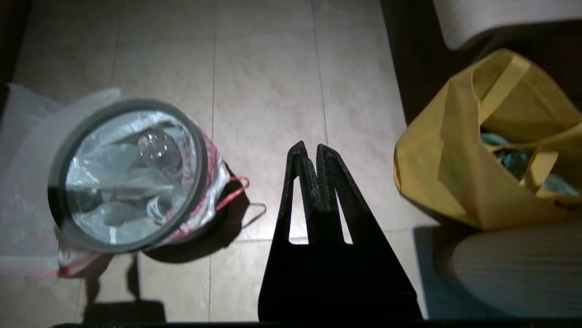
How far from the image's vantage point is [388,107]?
2.547ft

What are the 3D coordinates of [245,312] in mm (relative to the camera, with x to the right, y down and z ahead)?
(-103, 329, 653)

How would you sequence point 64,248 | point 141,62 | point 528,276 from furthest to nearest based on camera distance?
point 141,62, point 64,248, point 528,276

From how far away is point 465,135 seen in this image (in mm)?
481

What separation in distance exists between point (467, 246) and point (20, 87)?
1151mm

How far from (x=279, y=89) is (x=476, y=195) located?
1.742ft

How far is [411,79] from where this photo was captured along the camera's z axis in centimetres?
79.6

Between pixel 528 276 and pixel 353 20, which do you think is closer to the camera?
pixel 528 276

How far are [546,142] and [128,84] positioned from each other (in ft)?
3.15

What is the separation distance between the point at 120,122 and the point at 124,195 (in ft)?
0.41

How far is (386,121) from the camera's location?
0.77 meters

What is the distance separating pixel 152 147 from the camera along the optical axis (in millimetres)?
528

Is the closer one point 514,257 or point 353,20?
point 514,257

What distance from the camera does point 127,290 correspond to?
679mm

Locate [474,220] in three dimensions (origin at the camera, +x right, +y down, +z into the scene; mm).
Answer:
(371, 111, 586)

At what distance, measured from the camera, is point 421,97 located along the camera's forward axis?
78.1cm

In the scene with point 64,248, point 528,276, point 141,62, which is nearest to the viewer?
point 528,276

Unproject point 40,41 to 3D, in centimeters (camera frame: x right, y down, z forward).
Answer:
(-77.6, -38.2, 89.5)

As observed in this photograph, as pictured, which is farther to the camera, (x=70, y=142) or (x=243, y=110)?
(x=243, y=110)

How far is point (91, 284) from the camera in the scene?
0.69 metres

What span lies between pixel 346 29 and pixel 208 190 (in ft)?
2.15

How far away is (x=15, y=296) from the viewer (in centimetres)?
68.7

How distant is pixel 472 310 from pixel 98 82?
1.12 meters
